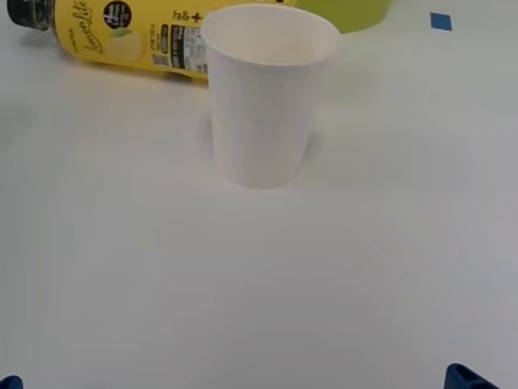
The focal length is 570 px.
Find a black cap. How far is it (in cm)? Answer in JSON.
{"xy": [23, 5], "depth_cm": 40.2}
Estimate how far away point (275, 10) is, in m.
0.312
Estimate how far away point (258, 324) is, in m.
0.255
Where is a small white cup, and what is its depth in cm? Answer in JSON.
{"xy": [265, 78], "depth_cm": 26.8}
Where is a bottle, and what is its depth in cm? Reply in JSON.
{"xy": [88, 13], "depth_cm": 37.8}
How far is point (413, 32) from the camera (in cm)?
50.6
